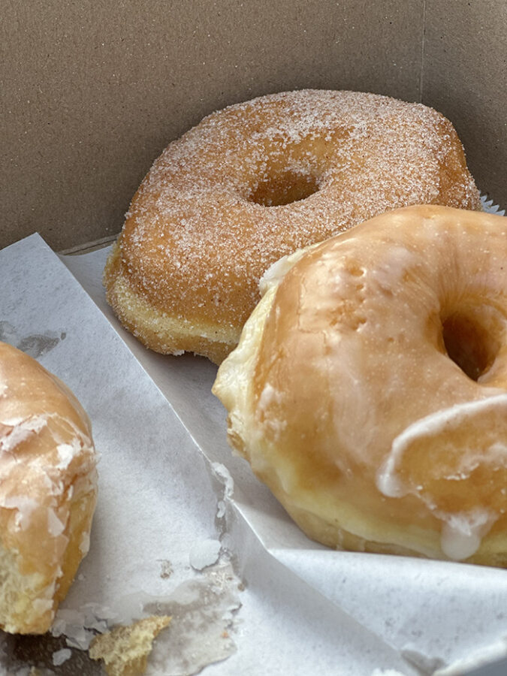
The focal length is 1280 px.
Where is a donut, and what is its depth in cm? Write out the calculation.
Pixel: (269, 203)
Opposite edges: (107, 297), (434, 110)
Apparent size = √((434 − 107)² + (297 − 110)²) = 377 px
Actual size ≈ 9.0 cm
Depth = focal length × actual size ÷ apparent size = 1280 × 9.0 ÷ 377 = 30.6 cm
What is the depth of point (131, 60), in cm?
32.1
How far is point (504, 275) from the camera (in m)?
0.256
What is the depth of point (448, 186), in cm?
30.3
